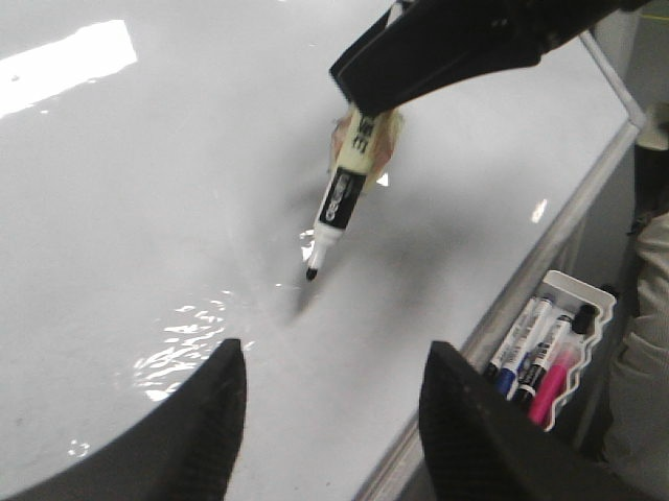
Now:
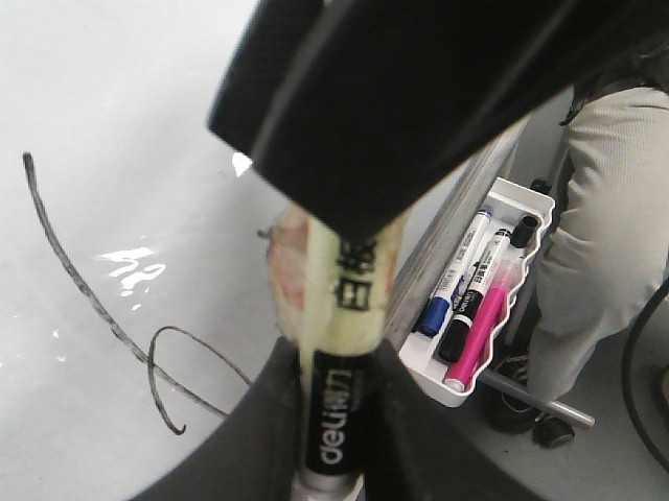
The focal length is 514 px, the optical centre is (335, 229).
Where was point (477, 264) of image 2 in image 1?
[540, 344]
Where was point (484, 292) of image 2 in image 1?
[547, 368]
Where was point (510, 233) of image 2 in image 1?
[571, 319]
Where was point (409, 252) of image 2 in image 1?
[484, 312]
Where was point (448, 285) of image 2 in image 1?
[514, 359]
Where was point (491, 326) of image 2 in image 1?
[554, 397]
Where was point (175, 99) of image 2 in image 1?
hidden
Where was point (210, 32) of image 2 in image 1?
hidden
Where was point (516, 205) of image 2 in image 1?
[577, 296]
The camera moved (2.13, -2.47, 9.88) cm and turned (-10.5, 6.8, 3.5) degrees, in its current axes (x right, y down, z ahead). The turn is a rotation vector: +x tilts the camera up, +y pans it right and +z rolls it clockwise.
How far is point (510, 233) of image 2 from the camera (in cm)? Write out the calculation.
Same point in image 1: (571, 319)
Lens distortion: small
With the camera's turn undone = (571, 319) rotated by (10.5, -6.8, -3.5) degrees = (500, 210)
Parallax in y = 210 − 233 = -23 px
Pixels from centre = 210 − 229 = -19 px
Depth = (focal length × move down − pixels from centre × move ahead) ÷ parallax = (514 × (-2.47) − (-19) × 9.88) ÷ (-23) = (-1269.58 − (-187.72)) ÷ (-23) = -1081.86 ÷ (-23) = 47.0 cm
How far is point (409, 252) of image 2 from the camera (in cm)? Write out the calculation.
Same point in image 1: (484, 312)
Lens distortion: small
With the camera's turn undone = (484, 312) rotated by (10.5, -6.8, -3.5) degrees = (420, 209)
Parallax in y = 209 − 252 = -43 px
Pixels from centre = 209 − 229 = -20 px
Depth = (focal length × move down − pixels from centre × move ahead) ÷ parallax = (514 × (-2.47) − (-20) × 9.88) ÷ (-43) = (-1269.58 − (-197.6)) ÷ (-43) = -1071.98 ÷ (-43) = 24.9 cm
